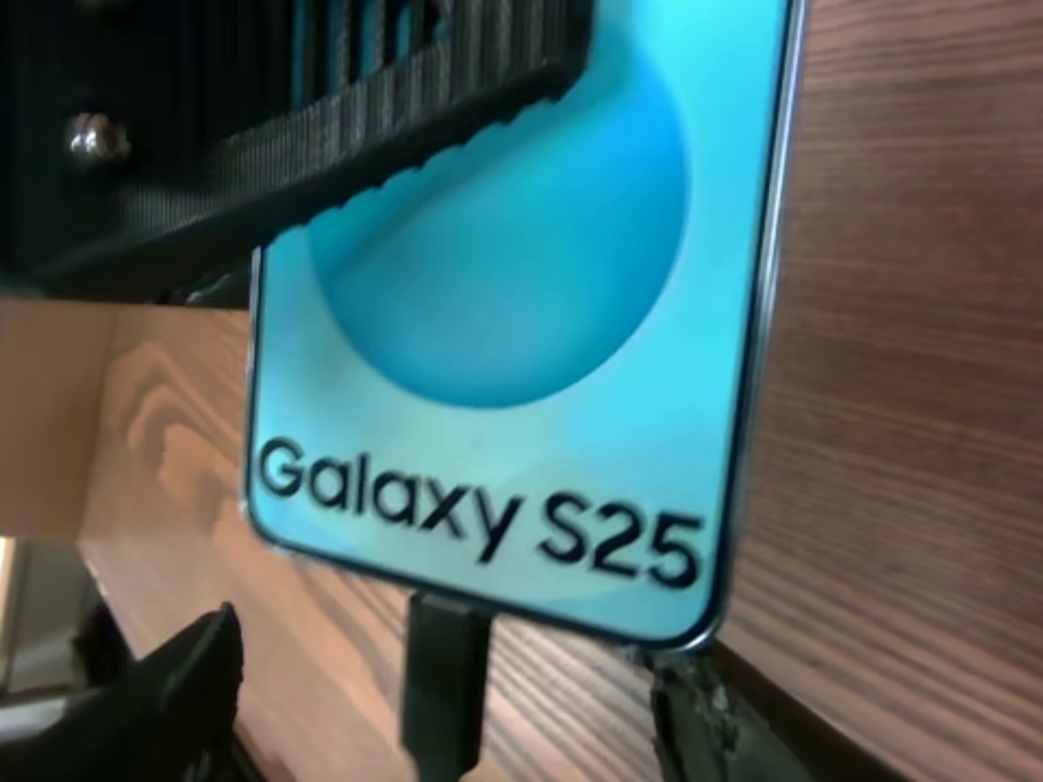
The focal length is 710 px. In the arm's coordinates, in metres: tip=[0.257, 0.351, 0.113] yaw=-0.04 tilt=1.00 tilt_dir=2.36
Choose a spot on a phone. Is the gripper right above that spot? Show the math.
Phone: pixel (511, 313)
Going straight down, the gripper lands at: (455, 646)
Offset right in the image ≈ 0.016 m
Offset up in the image ≈ 0.043 m
Image right, in the arm's axes = (cos(yaw), sin(yaw)) = (cos(-0.04), sin(-0.04)) = (0.999, -0.040)
Image up, in the arm's axes = (-sin(yaw), cos(yaw)) = (0.040, 0.999)
Move = offset right · image right + offset up · image up = 0.016 · (0.999, -0.040) + 0.043 · (0.040, 0.999) = (0.018, 0.042) m
Target = tip + move = (0.257, 0.351) + (0.018, 0.042) = (0.275, 0.393) m
Length of the move = √(0.018² + 0.042²) = 0.046 m
Lined up (within 0.02 m)? 0.046 ≥ 0.02, so no
